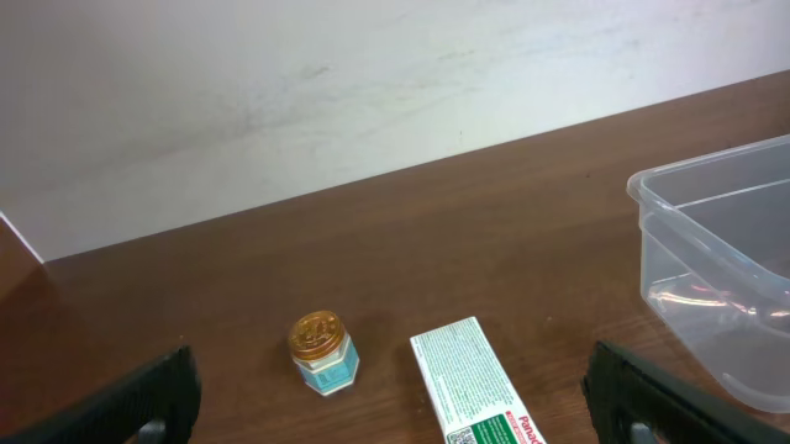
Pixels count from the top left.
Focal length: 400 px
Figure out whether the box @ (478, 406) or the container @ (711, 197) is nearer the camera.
box

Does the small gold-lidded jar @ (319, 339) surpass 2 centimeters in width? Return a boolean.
true

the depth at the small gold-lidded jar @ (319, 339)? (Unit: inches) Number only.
11.1

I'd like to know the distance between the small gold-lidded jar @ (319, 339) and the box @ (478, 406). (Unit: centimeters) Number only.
11.6

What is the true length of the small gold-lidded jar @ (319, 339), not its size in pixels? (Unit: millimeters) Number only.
59

